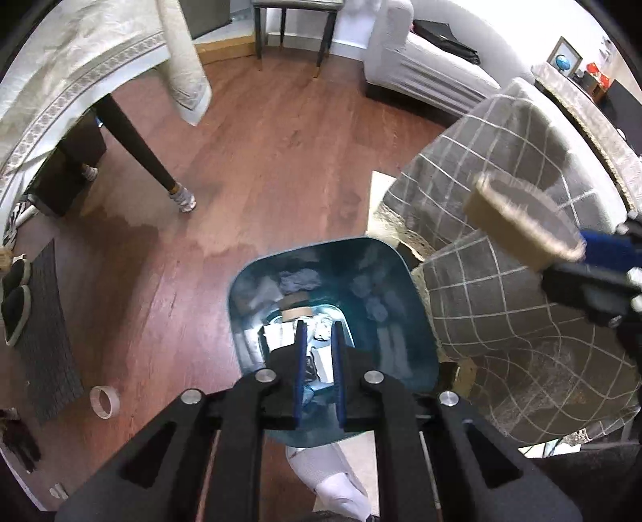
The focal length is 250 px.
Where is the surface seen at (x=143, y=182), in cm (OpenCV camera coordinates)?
(-56.9, -27.2, 61.6)

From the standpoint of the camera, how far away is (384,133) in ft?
2.734

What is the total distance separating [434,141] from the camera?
0.278m

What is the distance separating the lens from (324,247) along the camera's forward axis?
30.7cm

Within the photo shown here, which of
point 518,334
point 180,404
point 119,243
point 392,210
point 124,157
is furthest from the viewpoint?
point 124,157

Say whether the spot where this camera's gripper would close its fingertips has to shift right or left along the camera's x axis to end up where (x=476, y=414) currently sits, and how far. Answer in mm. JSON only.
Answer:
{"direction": "right", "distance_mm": 49}

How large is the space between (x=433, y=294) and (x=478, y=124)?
0.203 m

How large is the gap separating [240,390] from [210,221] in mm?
613

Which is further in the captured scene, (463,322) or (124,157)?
(124,157)

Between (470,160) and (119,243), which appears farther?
(119,243)

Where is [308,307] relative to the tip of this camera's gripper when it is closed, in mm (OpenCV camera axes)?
(-24, 55, 404)

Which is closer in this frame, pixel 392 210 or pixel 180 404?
pixel 180 404

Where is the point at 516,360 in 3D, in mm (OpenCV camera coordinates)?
(229, 110, 202)

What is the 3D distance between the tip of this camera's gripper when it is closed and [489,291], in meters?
0.155

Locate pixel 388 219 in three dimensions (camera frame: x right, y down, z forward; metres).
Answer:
(0.117, -0.080, 0.402)

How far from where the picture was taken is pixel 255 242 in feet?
1.963

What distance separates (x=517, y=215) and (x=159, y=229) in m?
0.723

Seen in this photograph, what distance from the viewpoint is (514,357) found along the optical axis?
0.207 m

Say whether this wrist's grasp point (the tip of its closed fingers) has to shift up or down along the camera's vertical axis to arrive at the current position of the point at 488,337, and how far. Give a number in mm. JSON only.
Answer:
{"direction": "down", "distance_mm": 33}

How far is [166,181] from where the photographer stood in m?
0.480

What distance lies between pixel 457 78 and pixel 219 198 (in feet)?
3.369

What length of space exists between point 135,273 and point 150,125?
26.54 inches

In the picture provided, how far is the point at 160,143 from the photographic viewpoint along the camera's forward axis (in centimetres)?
68.4

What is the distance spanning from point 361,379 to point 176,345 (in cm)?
54.8

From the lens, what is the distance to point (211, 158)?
0.680m

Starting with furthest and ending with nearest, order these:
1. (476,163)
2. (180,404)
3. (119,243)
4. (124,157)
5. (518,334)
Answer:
1. (124,157)
2. (119,243)
3. (476,163)
4. (518,334)
5. (180,404)

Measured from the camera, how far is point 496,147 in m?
0.175
